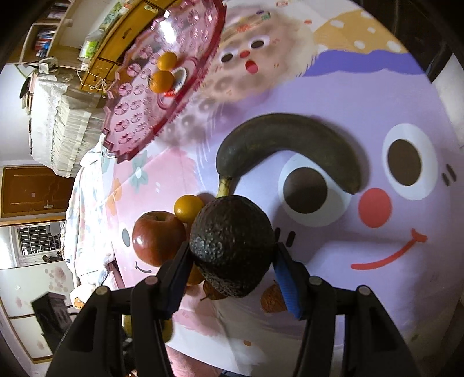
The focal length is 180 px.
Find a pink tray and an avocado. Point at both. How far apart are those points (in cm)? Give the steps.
Pink tray: at (137, 113), depth: about 24.5 cm
Avocado: at (232, 242), depth: about 9.6 cm
Difference across the image: about 23.5 cm
Depth difference = 24.5 - 9.6 = 14.9 cm
Total distance = sqrt(difference across the image^2 + depth difference^2) = sqrt(23.5^2 + 14.9^2) = 27.8 cm
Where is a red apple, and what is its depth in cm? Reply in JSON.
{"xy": [158, 233], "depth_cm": 16.3}
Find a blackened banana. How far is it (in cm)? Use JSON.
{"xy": [263, 135], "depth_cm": 13.3}
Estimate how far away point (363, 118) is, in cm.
11.0
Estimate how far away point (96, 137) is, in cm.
124.9
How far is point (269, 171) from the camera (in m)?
0.160
